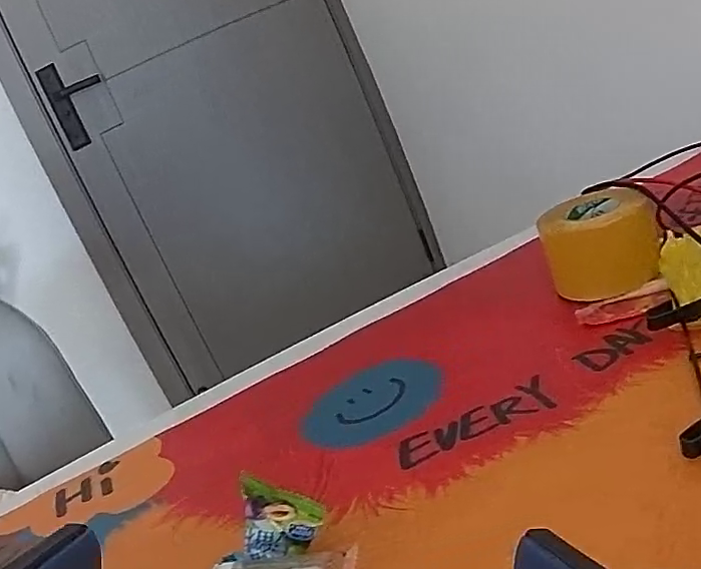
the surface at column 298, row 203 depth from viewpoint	2.0 m.
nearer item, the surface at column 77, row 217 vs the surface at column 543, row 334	The surface at column 543, row 334.
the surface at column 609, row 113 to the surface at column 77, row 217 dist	1.3 m.
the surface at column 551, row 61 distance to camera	1.1 m.
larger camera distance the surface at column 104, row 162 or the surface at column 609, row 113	The surface at column 104, row 162.
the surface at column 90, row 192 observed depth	1.8 m.
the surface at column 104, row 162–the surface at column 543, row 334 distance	1.6 m.
